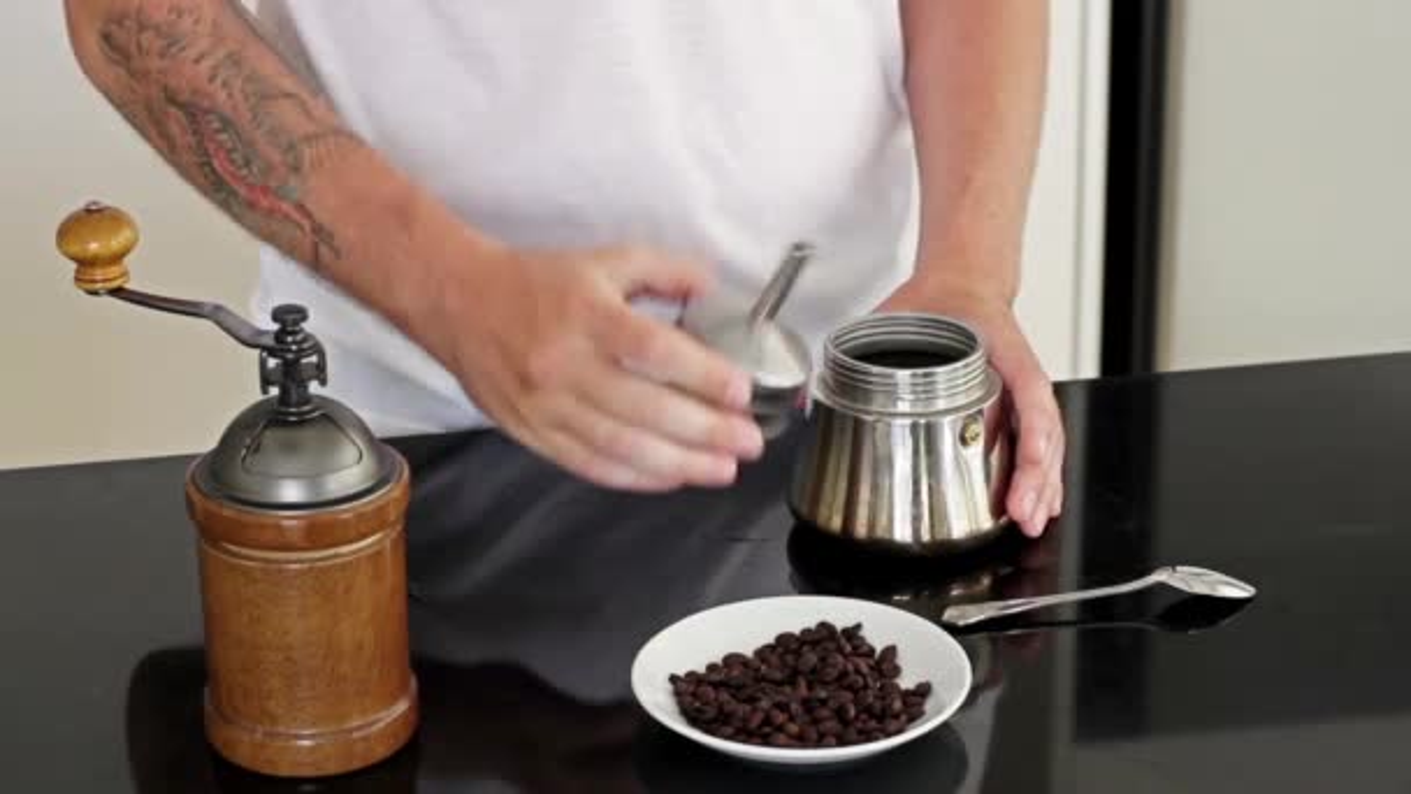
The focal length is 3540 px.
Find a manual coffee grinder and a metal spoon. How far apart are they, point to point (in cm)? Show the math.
Manual coffee grinder: pixel (286, 549), depth: about 140.4 cm
Metal spoon: pixel (1098, 593), depth: about 156.2 cm
Offset in the image plane: about 34.1 cm
Depth offset = 156.2 - 140.4 = 15.8 cm
Distance = sqrt(offset in the image plane^2 + depth offset^2) = sqrt(34.1^2 + 15.8^2) = 37.6 cm
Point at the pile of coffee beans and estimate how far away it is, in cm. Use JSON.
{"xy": [804, 693], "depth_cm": 145.1}
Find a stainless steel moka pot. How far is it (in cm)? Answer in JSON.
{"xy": [906, 437], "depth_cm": 156.3}
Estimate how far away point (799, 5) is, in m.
1.818
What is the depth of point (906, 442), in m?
1.564
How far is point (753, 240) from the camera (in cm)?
183.3
